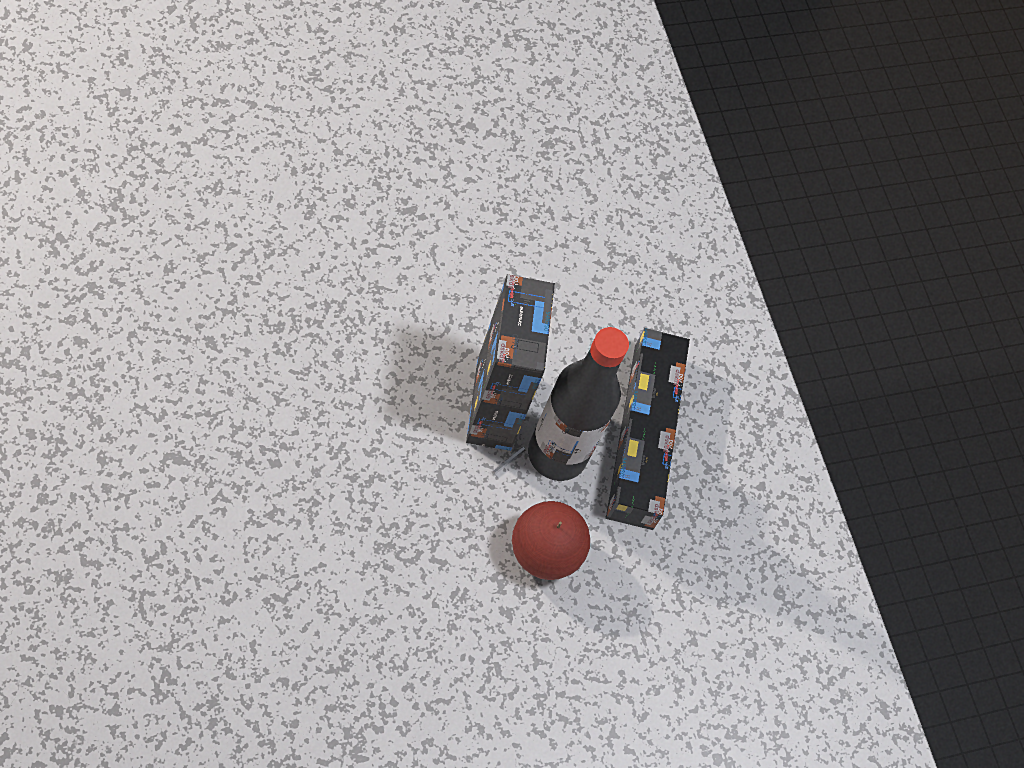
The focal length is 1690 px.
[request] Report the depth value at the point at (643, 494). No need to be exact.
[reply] 1.6 m.
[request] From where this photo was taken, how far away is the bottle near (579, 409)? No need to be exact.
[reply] 1.5 m.
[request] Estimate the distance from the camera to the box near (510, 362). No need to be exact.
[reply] 1.5 m.
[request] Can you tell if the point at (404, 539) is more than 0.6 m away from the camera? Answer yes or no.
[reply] Yes.
